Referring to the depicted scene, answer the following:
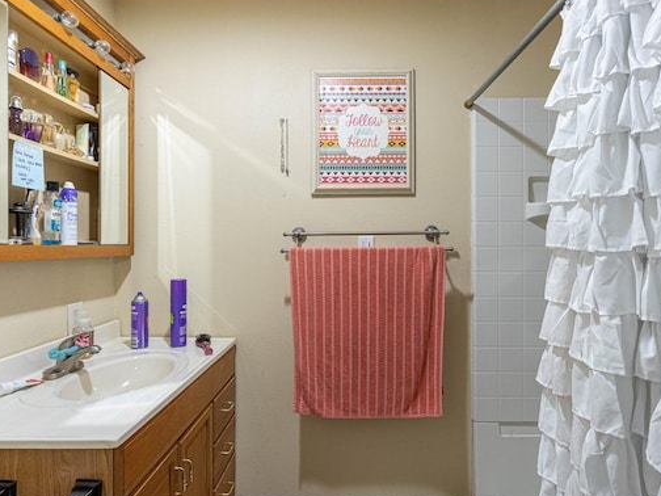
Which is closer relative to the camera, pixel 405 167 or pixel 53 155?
pixel 53 155

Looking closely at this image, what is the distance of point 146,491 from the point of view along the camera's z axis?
1081 millimetres

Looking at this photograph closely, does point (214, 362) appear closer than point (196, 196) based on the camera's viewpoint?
Yes

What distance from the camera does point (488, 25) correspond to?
189cm

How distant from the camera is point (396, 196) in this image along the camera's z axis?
1.90 meters

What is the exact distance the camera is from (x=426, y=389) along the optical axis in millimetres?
1795

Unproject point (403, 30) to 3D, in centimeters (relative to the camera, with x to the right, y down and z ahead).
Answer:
(34, -101, 190)

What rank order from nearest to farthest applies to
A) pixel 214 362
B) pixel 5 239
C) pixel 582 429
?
pixel 582 429 < pixel 5 239 < pixel 214 362

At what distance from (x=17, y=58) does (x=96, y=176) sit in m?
0.48

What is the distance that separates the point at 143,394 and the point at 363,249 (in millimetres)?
989

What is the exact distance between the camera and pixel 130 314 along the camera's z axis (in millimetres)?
1969

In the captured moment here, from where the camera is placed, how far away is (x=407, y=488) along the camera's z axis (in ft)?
6.24

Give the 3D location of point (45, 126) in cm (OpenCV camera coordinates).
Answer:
(-96, -41, 143)

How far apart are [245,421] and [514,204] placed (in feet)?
5.28

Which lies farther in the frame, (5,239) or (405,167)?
(405,167)

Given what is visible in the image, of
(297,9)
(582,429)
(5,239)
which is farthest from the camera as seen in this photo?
(297,9)

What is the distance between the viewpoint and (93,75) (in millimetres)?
1675

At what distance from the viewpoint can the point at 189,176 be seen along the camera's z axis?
1.94 metres

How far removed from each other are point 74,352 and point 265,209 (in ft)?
3.04

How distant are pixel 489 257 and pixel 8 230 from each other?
1.81 metres

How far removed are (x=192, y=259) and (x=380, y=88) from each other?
1.18 m

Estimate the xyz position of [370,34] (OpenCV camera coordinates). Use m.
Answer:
(0.19, -0.99, 1.91)

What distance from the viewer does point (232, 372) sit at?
1.89 metres
